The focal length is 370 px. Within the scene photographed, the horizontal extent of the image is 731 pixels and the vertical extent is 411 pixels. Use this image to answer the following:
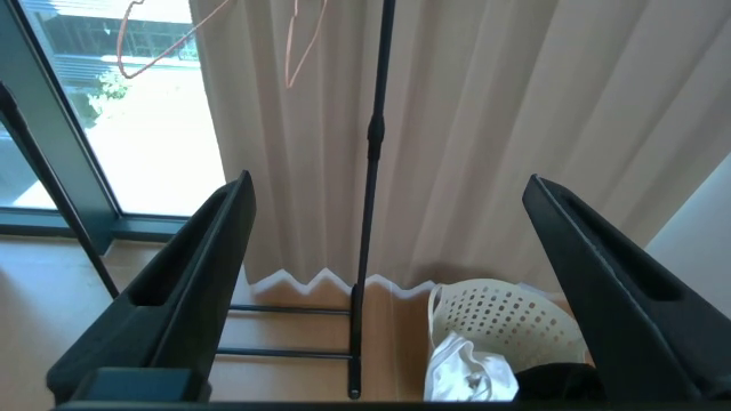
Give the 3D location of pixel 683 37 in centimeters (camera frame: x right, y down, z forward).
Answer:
(69.8, -36.7, 79.1)

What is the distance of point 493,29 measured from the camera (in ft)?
2.553

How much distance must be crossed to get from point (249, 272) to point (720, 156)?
1468 mm

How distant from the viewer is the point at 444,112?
922 millimetres

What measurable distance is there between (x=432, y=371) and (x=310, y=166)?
0.619 meters

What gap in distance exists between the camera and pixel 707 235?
3.432 ft

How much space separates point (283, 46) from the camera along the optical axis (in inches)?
31.35

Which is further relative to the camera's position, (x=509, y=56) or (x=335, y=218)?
(x=335, y=218)

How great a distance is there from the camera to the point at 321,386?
1.134 m

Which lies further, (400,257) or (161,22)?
(400,257)

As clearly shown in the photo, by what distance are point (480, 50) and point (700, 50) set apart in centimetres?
49.7

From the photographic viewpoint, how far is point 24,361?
3.627 ft

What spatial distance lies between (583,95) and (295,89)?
2.285 feet

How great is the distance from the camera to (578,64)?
2.718 ft

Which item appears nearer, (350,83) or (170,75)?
(350,83)

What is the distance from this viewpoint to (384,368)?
3.923ft

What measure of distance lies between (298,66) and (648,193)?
110.9 centimetres

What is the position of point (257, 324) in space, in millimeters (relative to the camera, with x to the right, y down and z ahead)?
(-365, 411, 1254)

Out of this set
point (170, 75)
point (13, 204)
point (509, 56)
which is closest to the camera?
point (509, 56)

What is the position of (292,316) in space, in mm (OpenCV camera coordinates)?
(-250, 394, 1293)

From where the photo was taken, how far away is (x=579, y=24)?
0.766m

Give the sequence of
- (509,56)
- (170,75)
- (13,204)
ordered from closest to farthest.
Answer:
(509,56) → (170,75) → (13,204)

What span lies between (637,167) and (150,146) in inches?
61.66
